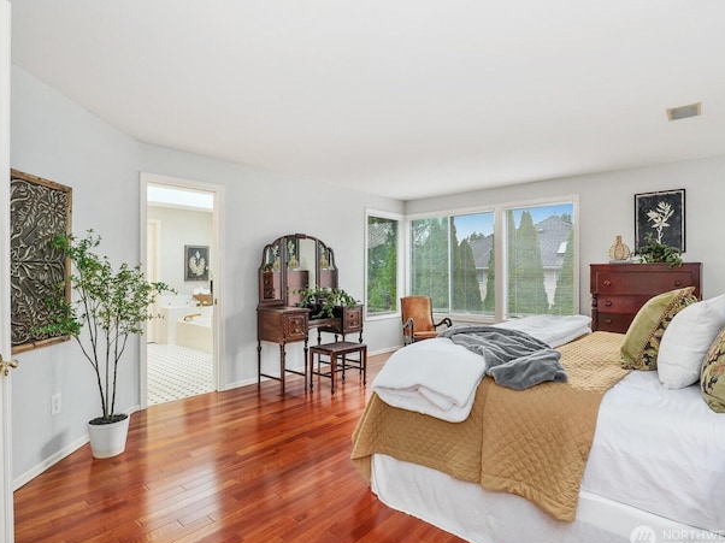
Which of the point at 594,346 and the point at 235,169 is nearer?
the point at 594,346

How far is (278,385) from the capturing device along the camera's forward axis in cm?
467

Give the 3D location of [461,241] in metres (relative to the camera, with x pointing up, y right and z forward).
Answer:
(0.45, 1.48, 6.32)

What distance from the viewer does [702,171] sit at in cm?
430

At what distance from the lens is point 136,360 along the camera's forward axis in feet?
12.6

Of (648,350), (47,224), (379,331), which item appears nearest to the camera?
(648,350)

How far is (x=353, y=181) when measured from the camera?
5.44 m

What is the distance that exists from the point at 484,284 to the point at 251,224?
331 cm

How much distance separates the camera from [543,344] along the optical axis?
249 cm

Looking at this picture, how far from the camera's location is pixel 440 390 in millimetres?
1978

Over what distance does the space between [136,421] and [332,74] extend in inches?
123

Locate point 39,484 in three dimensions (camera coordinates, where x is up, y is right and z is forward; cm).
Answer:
(-125, -190, 255)

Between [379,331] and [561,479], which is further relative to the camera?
[379,331]

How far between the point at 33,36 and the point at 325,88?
1.52m

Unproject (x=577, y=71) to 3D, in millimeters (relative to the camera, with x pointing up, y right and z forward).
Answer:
(1169, 1258, 2472)

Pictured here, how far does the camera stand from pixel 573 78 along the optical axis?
8.40 feet

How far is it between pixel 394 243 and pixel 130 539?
5311 millimetres

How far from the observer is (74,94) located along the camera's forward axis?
288cm

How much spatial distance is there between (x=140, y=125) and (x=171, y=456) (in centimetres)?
253

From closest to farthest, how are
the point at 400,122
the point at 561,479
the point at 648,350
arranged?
the point at 561,479 < the point at 648,350 < the point at 400,122

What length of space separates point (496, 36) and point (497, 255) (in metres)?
4.00

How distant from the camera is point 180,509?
226 cm
